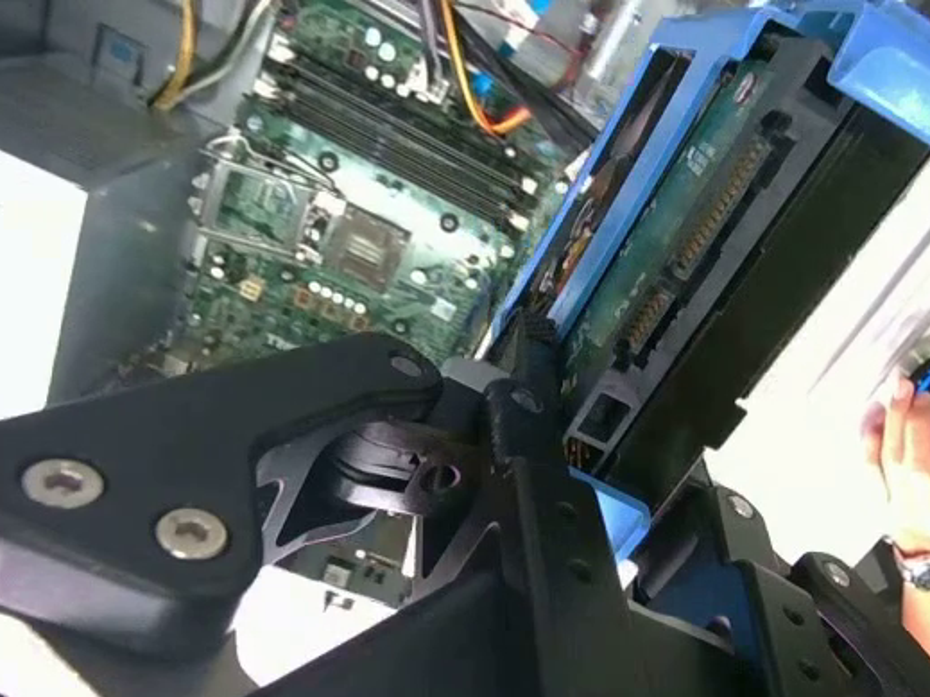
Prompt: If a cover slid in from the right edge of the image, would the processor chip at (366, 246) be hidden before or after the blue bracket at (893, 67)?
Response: After

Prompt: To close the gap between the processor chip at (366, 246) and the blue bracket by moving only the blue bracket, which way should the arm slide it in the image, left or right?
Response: Left

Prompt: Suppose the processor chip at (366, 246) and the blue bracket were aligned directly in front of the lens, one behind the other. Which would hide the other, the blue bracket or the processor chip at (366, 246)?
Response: The blue bracket

